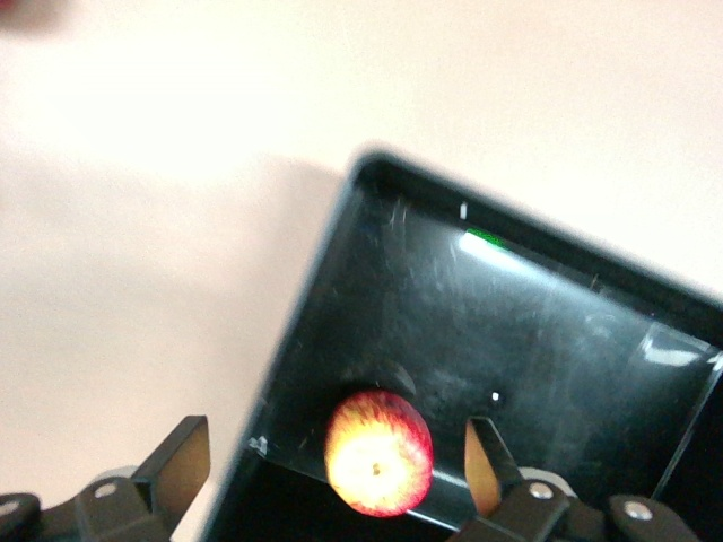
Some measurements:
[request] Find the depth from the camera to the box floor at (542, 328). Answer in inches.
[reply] Approx. 12.5 inches
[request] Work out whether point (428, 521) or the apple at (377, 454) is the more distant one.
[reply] Point (428, 521)
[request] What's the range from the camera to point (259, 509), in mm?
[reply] Approx. 300 millimetres
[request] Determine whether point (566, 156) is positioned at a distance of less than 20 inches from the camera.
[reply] Yep
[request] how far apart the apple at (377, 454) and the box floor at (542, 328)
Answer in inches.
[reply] Approx. 6.0 inches
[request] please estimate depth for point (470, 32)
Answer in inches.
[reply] Approx. 11.5 inches
